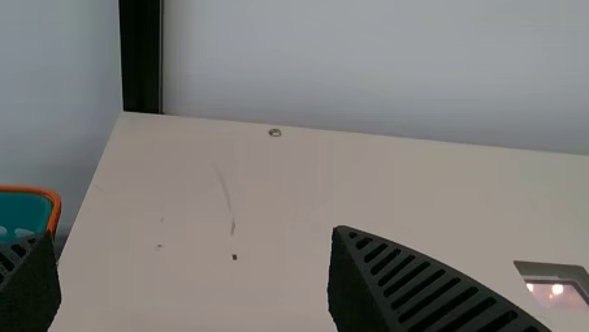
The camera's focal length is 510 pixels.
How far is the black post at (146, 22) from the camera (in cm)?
49.8
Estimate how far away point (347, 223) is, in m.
0.43
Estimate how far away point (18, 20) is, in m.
0.54
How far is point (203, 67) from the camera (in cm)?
56.9
